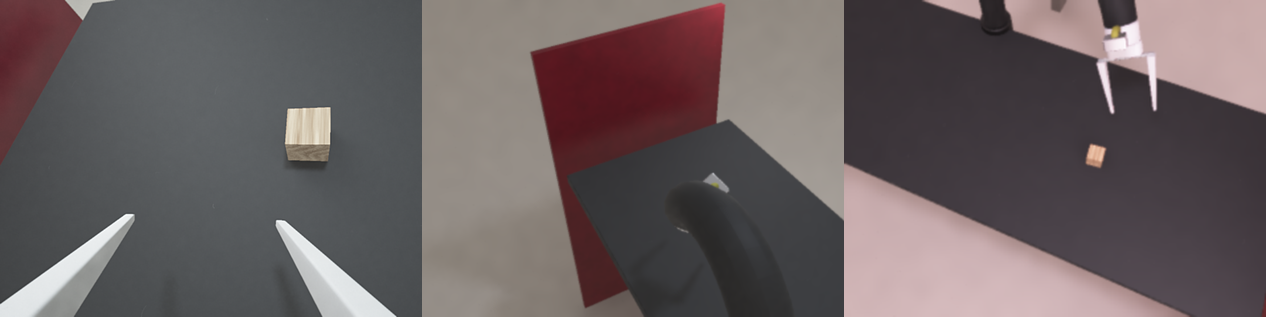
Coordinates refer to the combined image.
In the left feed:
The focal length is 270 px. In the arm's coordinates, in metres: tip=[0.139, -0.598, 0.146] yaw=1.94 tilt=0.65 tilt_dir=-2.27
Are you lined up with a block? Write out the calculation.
Block: at (308, 134)
Spot straight below the gripper: (238, 238)
Error right in the image ~ 0.070 m
Error up in the image ~ 0.081 m
Image right, in the arm's axes = (cos(yaw), sin(yaw)) = (cos(1.94), sin(1.94)) = (-0.361, 0.933)
Image up, in the arm's axes = (-sin(yaw), cos(yaw)) = (-0.933, -0.361)
Move = error right * image right + error up * image up = 0.070 * (-0.361, 0.933) + 0.081 * (-0.933, -0.361) = (-0.101, 0.036) m
Target = tip + move = (0.139, -0.598) + (-0.101, 0.036) = (0.038, -0.562) m
Distance to move = sqrt((-0.101)**2 + 0.036**2) = 0.107 m
Lined up (within 0.02 m)? 0.107 >= 0.02, so no
